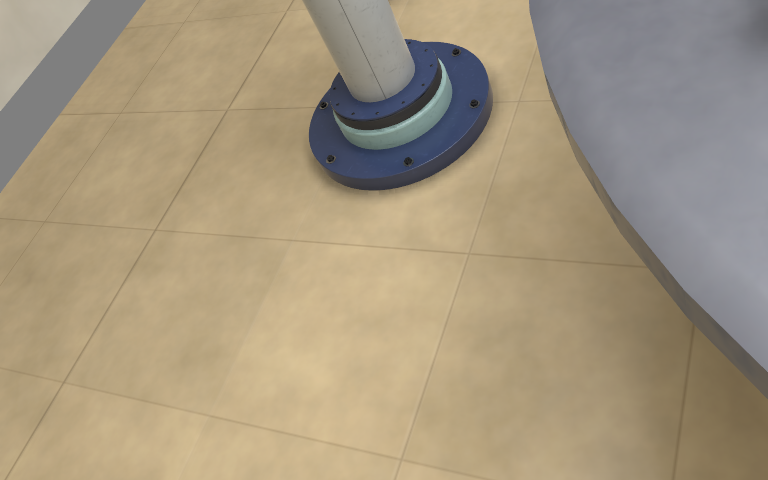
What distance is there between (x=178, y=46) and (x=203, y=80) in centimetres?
28.5

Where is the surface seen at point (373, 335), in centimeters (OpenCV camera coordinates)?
(-2.1, 19.5, 150.0)

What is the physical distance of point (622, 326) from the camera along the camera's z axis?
1.316 meters

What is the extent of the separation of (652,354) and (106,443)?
1.132 meters

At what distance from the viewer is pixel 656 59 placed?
1.970 feet

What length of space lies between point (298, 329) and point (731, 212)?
1186 millimetres

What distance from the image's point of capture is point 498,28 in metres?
1.959

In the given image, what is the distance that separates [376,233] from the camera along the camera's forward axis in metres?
1.668

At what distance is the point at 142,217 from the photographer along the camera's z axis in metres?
2.020

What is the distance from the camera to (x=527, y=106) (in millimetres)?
1741

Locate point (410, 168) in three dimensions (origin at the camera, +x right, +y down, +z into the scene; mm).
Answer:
(61, -164, 1689)

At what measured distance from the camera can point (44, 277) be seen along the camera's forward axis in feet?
6.613

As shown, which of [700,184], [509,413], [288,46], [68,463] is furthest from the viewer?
[288,46]

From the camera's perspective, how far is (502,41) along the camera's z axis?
1.920 m

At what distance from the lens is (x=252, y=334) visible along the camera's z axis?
1.619 meters

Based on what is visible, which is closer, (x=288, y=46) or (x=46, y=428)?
(x=46, y=428)

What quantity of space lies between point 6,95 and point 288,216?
5.168 ft

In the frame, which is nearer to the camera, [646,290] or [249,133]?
[646,290]

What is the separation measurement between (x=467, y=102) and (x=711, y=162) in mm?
1265

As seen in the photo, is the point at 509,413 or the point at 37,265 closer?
the point at 509,413

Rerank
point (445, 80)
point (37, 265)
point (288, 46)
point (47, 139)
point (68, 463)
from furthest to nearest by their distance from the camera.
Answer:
point (47, 139), point (288, 46), point (37, 265), point (445, 80), point (68, 463)

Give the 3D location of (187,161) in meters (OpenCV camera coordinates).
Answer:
(-0.563, -0.225, 2.103)

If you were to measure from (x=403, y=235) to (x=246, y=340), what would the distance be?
0.416m
